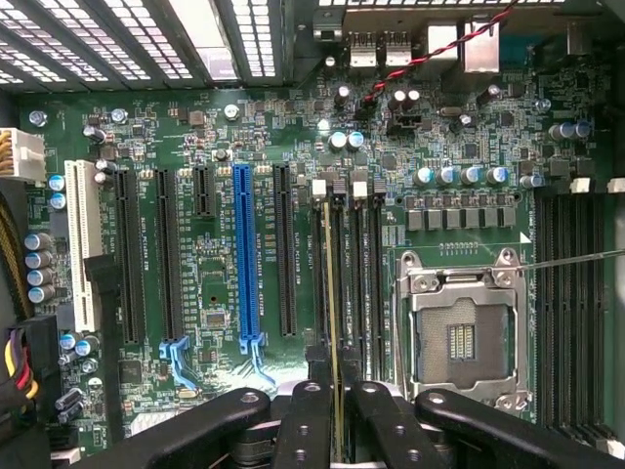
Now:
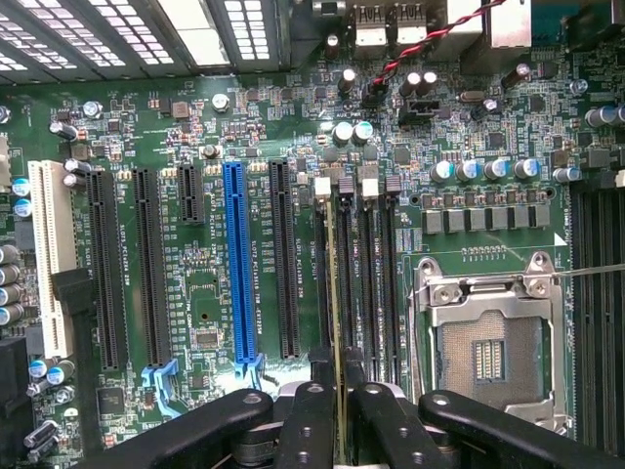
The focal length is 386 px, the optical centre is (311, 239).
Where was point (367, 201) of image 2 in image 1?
[357, 201]
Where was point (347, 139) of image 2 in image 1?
[341, 146]
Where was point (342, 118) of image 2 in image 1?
[337, 128]
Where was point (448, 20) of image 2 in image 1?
[428, 48]
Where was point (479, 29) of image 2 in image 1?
[455, 56]
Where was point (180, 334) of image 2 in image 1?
[192, 314]
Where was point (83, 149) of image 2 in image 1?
[110, 150]
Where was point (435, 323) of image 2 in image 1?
[414, 309]
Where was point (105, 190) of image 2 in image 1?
[130, 186]
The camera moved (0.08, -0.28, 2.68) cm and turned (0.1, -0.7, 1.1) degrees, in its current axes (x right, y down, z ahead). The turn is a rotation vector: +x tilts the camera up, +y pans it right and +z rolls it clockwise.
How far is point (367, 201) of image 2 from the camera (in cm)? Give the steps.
Match in image 1: (357, 201)
Lens distortion: small
With the camera's turn undone = (357, 201) rotated by (-0.1, 0.7, -1.1) degrees = (361, 201)
Shift in x = 361 - 367 = -6 px, too small to triangulate
Depth ≈ 17.1 cm
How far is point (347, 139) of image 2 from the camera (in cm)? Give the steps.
Match in image 1: (341, 146)
Lens distortion: small
With the camera's turn undone = (341, 146) rotated by (-0.1, 0.7, -1.1) degrees = (344, 146)
Shift in y = 146 - 139 = 7 px, too small to triangulate
Depth ≈ 17.6 cm
